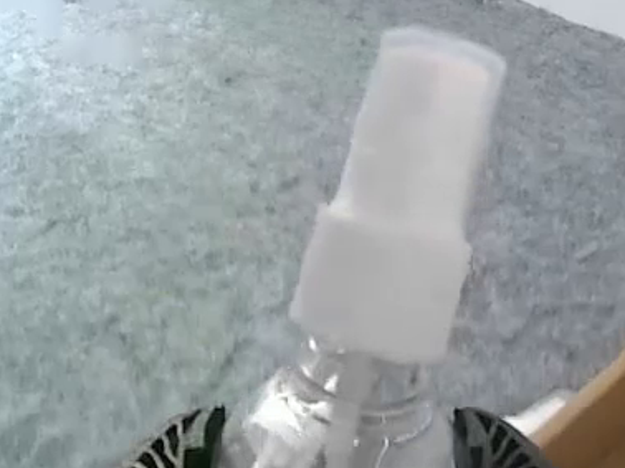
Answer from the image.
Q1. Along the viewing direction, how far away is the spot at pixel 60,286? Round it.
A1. 33 cm from the camera.

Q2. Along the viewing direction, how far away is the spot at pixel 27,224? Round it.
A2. 36 cm from the camera.

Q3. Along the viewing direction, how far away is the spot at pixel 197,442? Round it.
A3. 12 cm from the camera.

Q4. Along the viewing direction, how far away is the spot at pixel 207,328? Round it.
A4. 31 cm from the camera.

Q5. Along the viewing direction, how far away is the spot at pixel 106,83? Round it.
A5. 45 cm from the camera.

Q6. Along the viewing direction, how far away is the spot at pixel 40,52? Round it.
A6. 47 cm from the camera.

